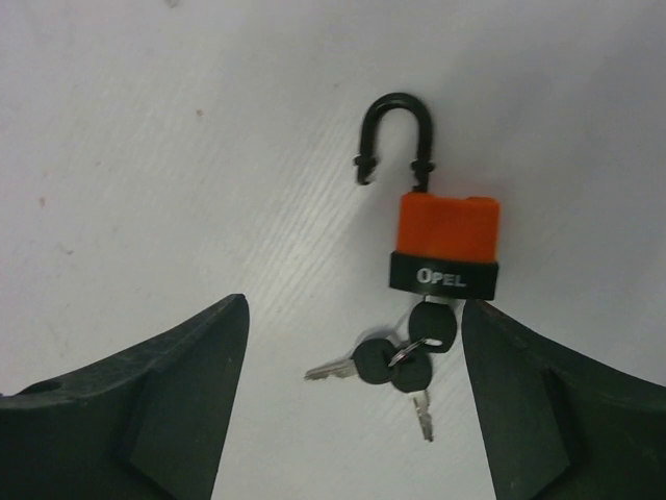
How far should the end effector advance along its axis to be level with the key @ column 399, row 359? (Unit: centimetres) 1.6
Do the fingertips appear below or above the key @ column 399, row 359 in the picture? above
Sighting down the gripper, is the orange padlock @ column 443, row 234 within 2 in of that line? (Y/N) Y
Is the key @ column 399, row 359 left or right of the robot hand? right
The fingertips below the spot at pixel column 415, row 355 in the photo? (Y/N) N
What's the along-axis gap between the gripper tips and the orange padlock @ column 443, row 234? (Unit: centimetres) 4.2
